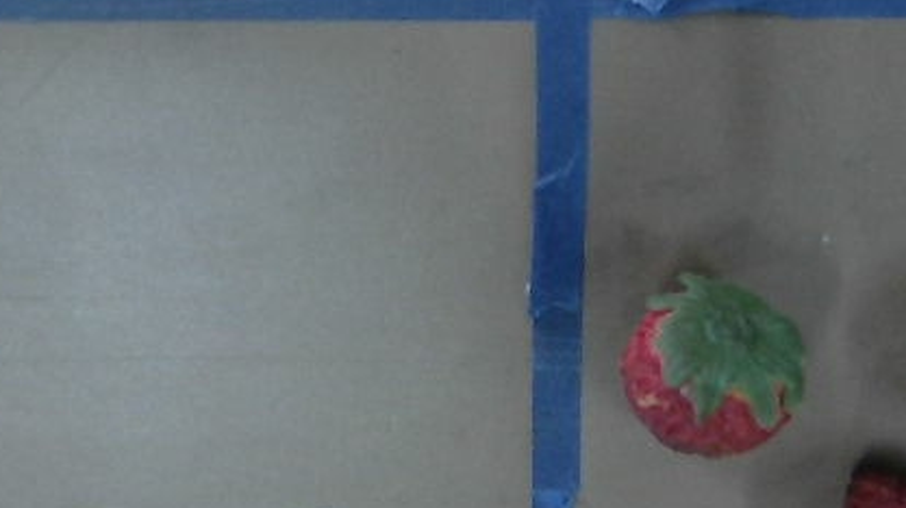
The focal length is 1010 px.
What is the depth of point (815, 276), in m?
0.200
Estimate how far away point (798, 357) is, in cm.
18.0
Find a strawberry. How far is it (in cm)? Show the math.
Location: (711, 365)
Edges: (634, 332), (788, 409)
Apparent span = sqrt((788 - 634)^2 + (409 - 332)^2) = 172 px
Physical span: about 3.0 cm
Distance = focal length * physical span / apparent span = 1010 * 3.0 / 172 = 17.6 cm
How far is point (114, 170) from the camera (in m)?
0.194
